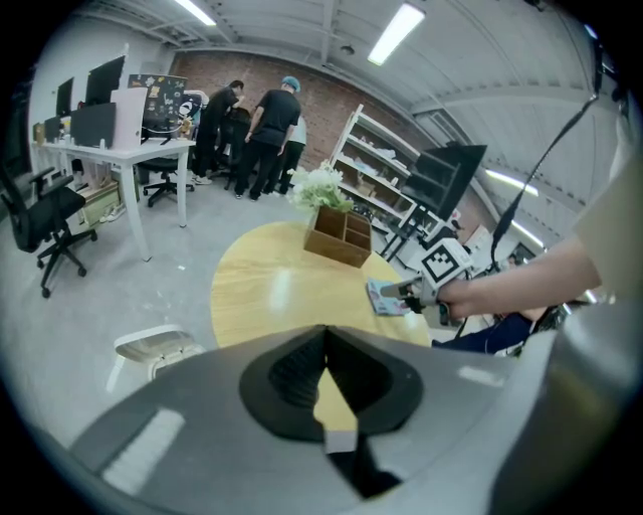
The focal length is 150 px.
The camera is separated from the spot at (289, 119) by 1.41 metres.
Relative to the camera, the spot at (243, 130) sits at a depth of 1.55 metres.
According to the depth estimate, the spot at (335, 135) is 2.71 metres from the camera.
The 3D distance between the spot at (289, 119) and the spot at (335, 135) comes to 1.69 metres.
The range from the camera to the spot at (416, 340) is 0.33 metres.
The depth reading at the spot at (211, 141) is 1.47 metres.
